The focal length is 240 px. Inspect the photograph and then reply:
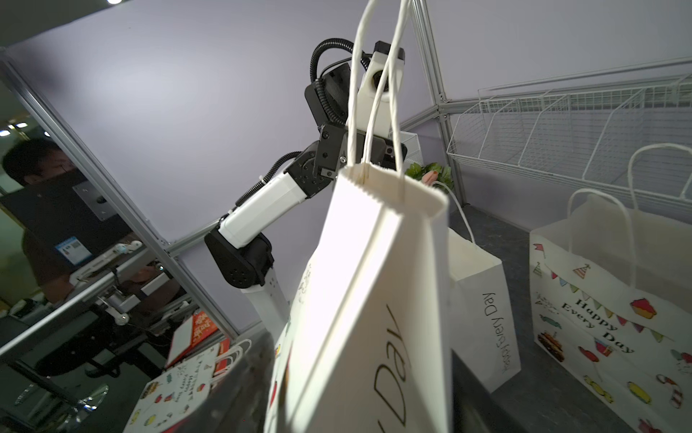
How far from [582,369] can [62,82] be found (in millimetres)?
1224

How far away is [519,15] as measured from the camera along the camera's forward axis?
51.7 cm

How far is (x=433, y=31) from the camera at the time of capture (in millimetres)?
759

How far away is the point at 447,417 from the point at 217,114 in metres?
0.802

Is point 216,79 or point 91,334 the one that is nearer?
point 216,79

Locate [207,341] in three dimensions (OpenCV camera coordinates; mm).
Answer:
(-547, 476, 942)

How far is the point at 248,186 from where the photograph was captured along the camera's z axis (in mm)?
771

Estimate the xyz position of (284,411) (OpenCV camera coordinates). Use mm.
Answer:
(-18, 53, 69)

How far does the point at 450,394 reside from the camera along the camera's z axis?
6.5 cm

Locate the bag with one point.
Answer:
(373, 300)

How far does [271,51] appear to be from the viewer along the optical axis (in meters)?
0.682

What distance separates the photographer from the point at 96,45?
0.577 metres

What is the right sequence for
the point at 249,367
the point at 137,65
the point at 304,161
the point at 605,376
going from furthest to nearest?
the point at 137,65
the point at 605,376
the point at 304,161
the point at 249,367

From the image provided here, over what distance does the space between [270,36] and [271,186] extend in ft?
1.761

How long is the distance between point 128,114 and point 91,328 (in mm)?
1109

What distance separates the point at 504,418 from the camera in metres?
0.059

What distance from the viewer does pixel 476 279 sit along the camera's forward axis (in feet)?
1.245

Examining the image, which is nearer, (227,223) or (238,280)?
(227,223)
